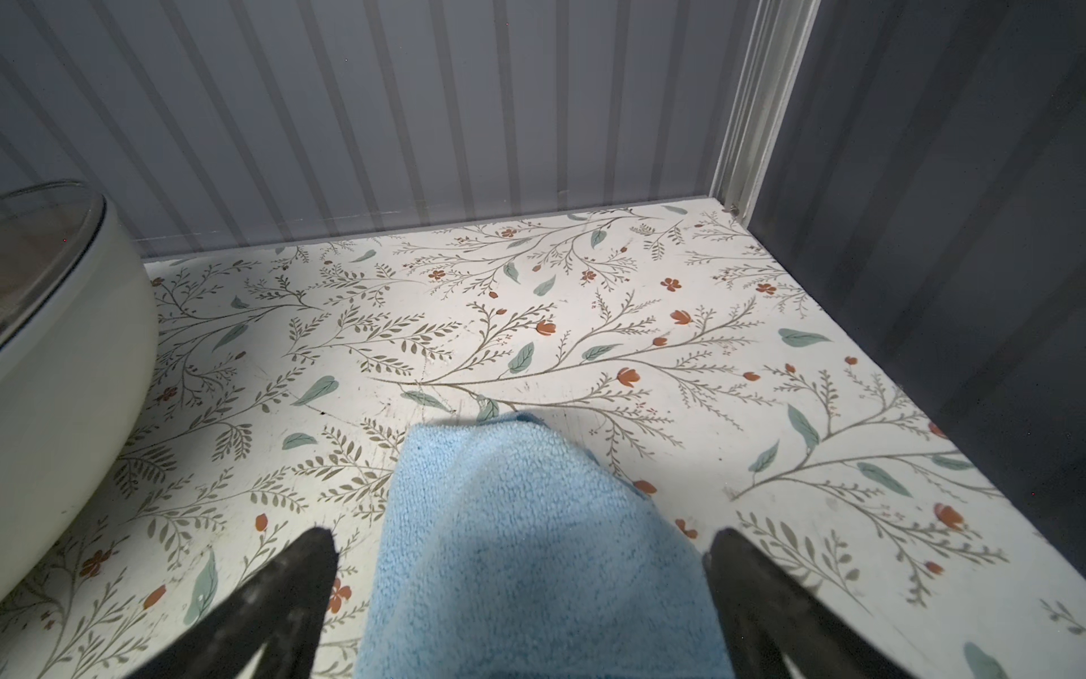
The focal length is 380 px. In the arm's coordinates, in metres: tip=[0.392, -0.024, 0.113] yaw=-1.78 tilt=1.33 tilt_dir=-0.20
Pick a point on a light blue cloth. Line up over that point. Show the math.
Light blue cloth: at (541, 576)
Going straight down, the gripper lands at: (535, 611)
Offset right in the picture ≈ 0.002 m
Offset up in the picture ≈ 0.010 m
Picture right, in the arm's axes = (cos(yaw), sin(yaw)) = (cos(-1.78), sin(-1.78)) = (-0.208, -0.978)
Picture up, in the arm's axes = (-sin(yaw), cos(yaw)) = (0.978, -0.208)
Move = offset right * picture right + offset up * picture up = 0.002 * (-0.208, -0.978) + 0.010 * (0.978, -0.208) = (0.009, -0.004) m
Goal = tip + move = (0.392, -0.024) + (0.009, -0.004) = (0.401, -0.028) m
Length of the move = sqrt(0.009^2 + (-0.004)^2) = 0.010 m
Lined up before moving (within 0.02 m)? 0.010 < 0.02, so yes
